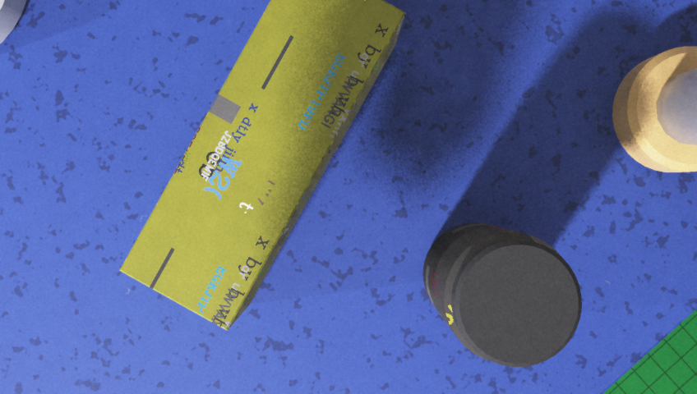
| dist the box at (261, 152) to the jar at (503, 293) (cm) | 13.2 |
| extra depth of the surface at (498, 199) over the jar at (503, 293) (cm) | 13.8 |
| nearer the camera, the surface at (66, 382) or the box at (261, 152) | box at (261, 152) |
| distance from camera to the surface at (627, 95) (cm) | 48.1 |
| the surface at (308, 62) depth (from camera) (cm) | 41.2 |
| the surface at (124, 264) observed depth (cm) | 41.3 |
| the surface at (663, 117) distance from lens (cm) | 46.5 |
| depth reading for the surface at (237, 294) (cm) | 41.4 |
